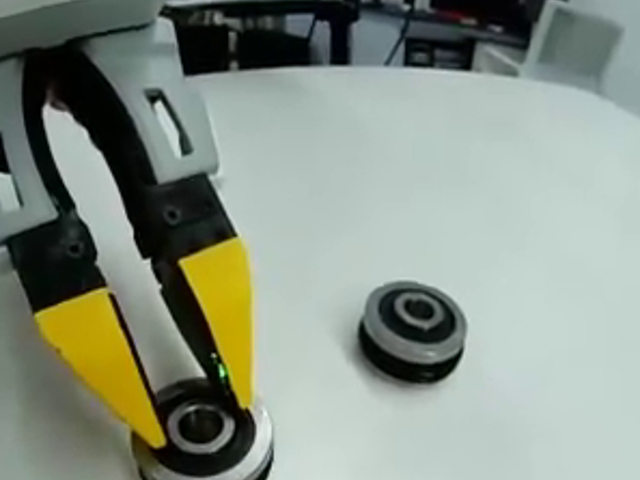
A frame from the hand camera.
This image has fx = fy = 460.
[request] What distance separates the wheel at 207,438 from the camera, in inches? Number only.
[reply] 4.6
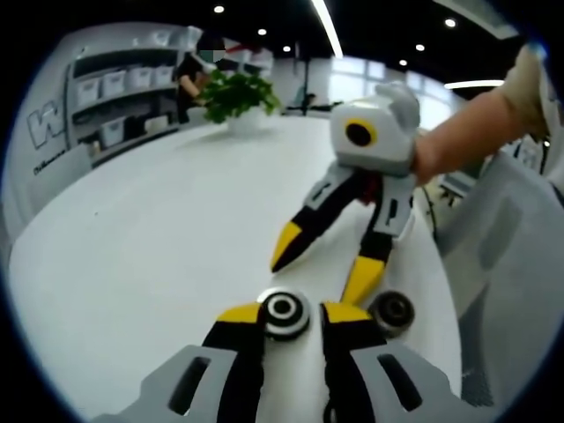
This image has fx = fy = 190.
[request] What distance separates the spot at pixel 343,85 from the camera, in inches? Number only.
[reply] 151.6
